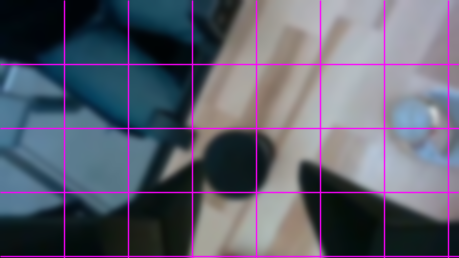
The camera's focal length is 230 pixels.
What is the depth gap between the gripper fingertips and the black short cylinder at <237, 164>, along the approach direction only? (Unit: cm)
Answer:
3.6
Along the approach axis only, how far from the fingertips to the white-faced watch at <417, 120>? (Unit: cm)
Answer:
8.6
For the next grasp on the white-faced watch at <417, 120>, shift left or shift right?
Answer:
right
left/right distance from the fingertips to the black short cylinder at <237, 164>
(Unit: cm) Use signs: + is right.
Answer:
-0.6
